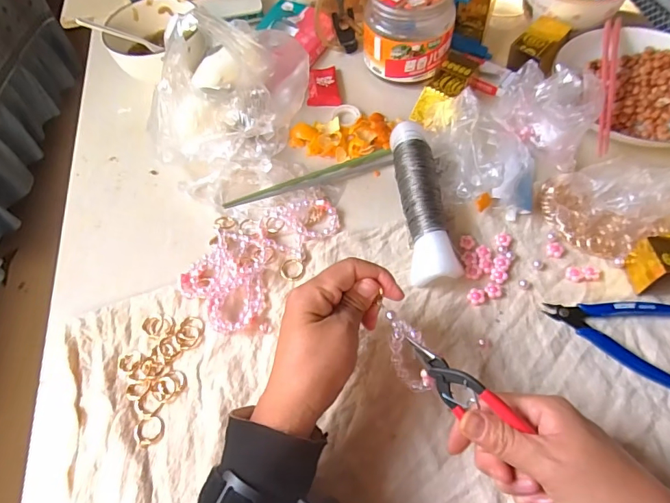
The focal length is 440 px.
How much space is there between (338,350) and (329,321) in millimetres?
22

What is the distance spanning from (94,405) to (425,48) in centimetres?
50.9

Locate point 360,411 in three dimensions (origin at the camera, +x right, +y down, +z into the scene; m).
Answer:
(0.021, 0.136, 0.370)

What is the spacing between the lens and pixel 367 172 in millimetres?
501

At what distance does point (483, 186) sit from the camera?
1.393 feet

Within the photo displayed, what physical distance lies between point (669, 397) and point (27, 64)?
1.507m

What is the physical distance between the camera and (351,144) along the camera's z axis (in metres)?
0.517

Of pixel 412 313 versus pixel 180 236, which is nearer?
pixel 412 313

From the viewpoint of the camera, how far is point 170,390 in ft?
1.270

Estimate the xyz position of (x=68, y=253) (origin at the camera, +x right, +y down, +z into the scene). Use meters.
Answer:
(-0.286, 0.002, 0.469)

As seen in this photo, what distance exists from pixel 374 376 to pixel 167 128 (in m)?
0.307

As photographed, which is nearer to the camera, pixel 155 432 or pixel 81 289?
pixel 155 432

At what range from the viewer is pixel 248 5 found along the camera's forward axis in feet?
2.104

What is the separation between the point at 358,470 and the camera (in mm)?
344

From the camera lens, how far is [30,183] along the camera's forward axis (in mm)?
1117

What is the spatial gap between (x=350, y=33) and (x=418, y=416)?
1.638 ft

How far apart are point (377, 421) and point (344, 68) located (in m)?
0.458

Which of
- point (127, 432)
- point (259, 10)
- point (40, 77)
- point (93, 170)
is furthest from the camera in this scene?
point (40, 77)

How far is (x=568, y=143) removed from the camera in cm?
45.3

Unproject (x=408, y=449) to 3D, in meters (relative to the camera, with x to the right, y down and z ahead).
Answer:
(0.059, 0.159, 0.351)

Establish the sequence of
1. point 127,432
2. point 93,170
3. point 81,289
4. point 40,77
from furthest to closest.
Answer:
1. point 40,77
2. point 93,170
3. point 81,289
4. point 127,432

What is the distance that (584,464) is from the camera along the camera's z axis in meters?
0.260

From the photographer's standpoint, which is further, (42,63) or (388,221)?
(42,63)
